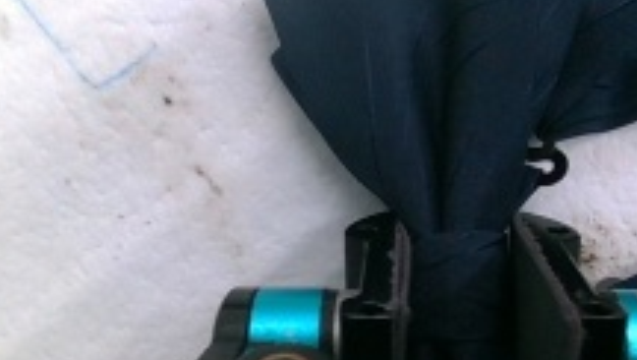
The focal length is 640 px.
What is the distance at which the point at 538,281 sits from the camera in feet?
0.256

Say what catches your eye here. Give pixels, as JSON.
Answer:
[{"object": "navy bow tie", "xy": [434, 72]}]

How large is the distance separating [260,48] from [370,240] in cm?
4.4

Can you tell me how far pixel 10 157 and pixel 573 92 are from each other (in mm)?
93

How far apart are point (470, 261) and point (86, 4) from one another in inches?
3.09

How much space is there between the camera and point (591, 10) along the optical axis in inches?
3.62

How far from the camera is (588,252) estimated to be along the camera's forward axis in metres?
0.106

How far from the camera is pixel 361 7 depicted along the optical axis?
8.8 centimetres

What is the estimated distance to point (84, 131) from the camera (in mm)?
113

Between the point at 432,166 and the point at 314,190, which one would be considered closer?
the point at 432,166

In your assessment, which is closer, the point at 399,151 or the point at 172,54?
the point at 399,151

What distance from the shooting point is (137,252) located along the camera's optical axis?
0.357 ft

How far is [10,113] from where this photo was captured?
0.375 feet

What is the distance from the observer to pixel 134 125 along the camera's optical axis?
0.369ft

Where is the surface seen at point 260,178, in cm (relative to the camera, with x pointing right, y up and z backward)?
(-0.9, 0.0, -10.9)

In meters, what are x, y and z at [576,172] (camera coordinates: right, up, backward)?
(0.045, 0.001, -0.107)

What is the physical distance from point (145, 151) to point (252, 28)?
0.028 m
